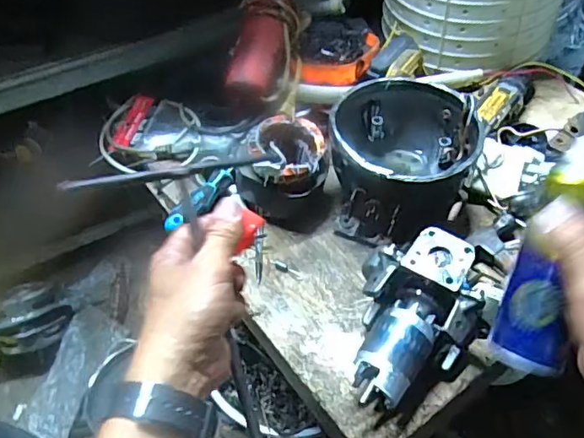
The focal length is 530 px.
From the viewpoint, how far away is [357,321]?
1.991 feet

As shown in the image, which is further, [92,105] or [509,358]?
[92,105]

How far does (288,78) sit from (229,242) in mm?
454

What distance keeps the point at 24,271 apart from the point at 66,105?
0.344m

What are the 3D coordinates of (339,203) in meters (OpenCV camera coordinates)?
(0.064, -0.020, 0.714)

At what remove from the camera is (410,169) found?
2.405 ft

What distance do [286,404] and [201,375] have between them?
0.455m

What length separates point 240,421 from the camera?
2.609ft

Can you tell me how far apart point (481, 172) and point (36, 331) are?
0.741m

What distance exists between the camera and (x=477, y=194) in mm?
704

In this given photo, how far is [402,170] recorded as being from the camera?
73.9 centimetres

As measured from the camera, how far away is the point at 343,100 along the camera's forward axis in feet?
2.225

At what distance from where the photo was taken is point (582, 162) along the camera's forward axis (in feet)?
1.179

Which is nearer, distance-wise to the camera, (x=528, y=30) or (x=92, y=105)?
(x=528, y=30)

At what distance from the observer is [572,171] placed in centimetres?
36.0

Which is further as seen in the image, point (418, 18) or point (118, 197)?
point (118, 197)

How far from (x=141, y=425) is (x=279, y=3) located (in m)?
0.645

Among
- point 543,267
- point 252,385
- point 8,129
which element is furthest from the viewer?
point 8,129

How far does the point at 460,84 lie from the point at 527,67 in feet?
0.490

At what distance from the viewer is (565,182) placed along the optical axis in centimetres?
35.9

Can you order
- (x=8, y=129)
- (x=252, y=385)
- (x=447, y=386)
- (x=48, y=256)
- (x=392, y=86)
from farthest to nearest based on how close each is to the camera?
(x=48, y=256) > (x=8, y=129) > (x=252, y=385) > (x=392, y=86) > (x=447, y=386)

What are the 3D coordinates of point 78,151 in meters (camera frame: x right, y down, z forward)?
(-0.386, -0.122, 0.960)

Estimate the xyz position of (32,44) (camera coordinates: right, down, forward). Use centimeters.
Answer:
(-41.0, -27.6, 83.7)
